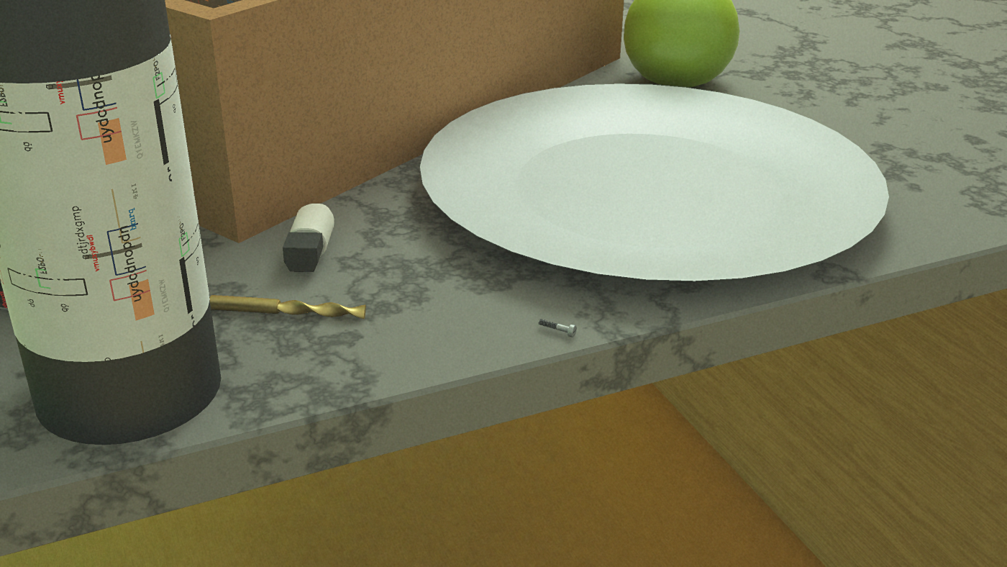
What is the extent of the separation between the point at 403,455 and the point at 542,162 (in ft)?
3.54

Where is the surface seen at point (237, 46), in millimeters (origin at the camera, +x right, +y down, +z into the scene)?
(-130, -116, 531)

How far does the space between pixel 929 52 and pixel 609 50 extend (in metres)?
0.26

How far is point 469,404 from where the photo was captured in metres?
0.48

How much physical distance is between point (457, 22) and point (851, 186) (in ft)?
0.83

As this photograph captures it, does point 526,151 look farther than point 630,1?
No

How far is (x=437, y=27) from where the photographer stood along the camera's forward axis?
2.129ft

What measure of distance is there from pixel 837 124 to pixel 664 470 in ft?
3.27

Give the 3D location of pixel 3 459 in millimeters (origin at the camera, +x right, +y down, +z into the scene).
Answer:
(-194, 68, 422)

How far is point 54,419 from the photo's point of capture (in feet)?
1.41

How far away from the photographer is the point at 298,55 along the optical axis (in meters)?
0.57

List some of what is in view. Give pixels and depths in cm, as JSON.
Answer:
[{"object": "plug", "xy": [308, 237], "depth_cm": 54.7}]

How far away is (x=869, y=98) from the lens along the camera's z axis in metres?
0.77

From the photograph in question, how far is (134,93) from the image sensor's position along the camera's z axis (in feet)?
1.22

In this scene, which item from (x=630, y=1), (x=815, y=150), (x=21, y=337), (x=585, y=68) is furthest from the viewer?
(x=630, y=1)

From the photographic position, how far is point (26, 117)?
36.0 cm

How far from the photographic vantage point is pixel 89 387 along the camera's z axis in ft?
1.36

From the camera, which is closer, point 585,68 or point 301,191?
point 301,191
